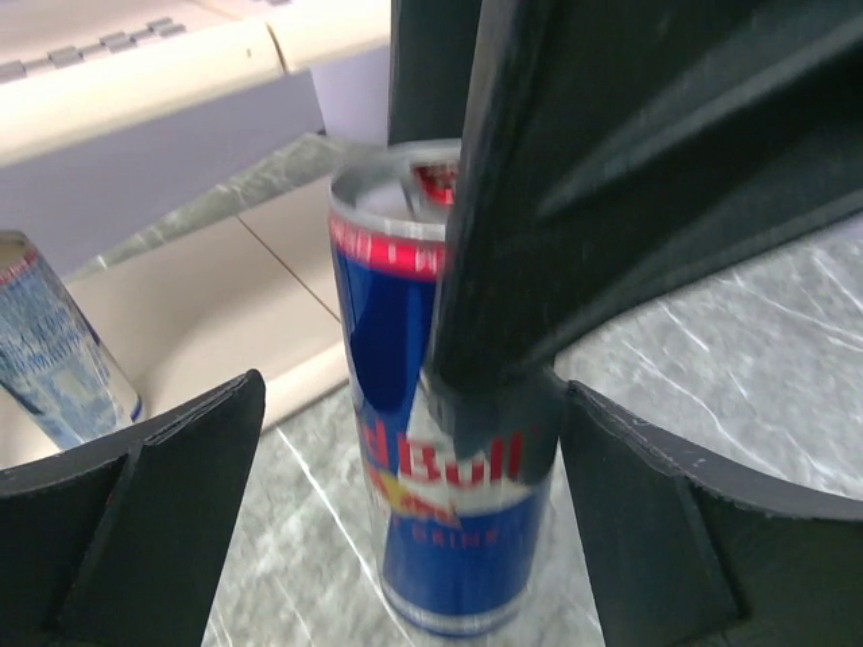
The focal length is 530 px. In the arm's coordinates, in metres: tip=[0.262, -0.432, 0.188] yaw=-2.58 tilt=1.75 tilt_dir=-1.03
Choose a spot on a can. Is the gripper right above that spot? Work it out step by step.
Can: pixel (61, 374)
Spot straight below the gripper: (408, 389)
Gap right in the picture: about -0.200 m
Gap up in the picture: about 0.093 m
Picture right, in the arm's axes = (cos(yaw), sin(yaw)) = (cos(-2.58), sin(-2.58)) = (-0.846, -0.533)
Picture up, in the arm's axes = (-sin(yaw), cos(yaw)) = (0.533, -0.846)
Move = gap right * picture right + gap up * picture up = -0.200 * (-0.846, -0.533) + 0.093 * (0.533, -0.846) = (0.219, 0.028) m
Target = tip + move = (0.262, -0.432) + (0.219, 0.028) = (0.481, -0.404) m
Length of the move = sqrt(0.219^2 + 0.028^2) = 0.221 m
Lined up (within 0.02 m)? 0.221 >= 0.02, so no
